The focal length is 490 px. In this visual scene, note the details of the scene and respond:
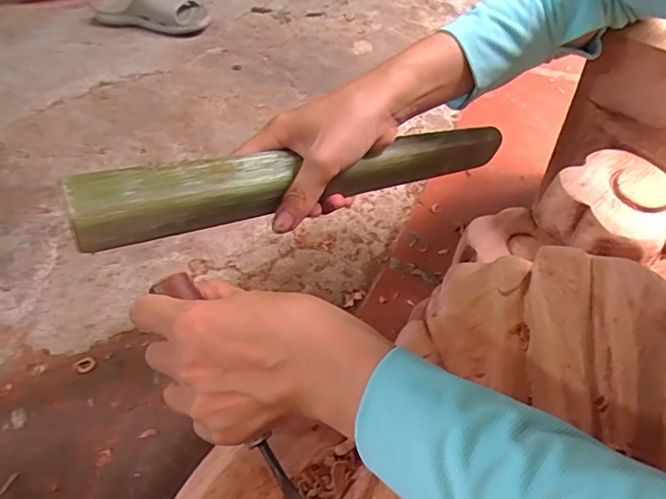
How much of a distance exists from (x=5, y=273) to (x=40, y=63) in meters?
0.61

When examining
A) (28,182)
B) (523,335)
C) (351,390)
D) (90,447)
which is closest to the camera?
(351,390)

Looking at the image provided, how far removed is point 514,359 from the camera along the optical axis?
10.86 inches

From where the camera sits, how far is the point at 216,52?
3.351 ft

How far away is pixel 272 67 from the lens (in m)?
0.97

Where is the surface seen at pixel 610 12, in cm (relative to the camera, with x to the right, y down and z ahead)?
(19.8, -16.9, 35.2)

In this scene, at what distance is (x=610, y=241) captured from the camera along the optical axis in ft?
1.09

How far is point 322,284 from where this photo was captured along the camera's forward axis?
618 mm

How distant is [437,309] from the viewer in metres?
0.38

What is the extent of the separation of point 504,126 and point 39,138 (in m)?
0.78

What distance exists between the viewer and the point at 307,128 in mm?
322

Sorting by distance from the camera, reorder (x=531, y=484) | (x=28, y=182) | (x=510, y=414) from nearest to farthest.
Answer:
1. (x=531, y=484)
2. (x=510, y=414)
3. (x=28, y=182)

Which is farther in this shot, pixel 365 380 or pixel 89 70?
pixel 89 70

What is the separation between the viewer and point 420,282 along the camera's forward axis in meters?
0.62

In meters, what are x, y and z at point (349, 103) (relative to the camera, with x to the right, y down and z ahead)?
(0.010, -0.093, 0.313)

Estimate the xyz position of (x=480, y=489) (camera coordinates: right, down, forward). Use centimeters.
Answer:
(5.1, 8.4, 17.2)

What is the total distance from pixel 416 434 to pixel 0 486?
48.9 cm

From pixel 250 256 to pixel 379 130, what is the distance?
35.5cm

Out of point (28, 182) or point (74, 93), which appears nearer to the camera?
point (28, 182)

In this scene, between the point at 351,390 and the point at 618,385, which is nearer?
the point at 351,390

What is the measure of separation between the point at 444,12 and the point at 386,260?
30.09 inches

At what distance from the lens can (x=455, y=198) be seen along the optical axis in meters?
0.71

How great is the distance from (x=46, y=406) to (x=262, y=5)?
1.04 m
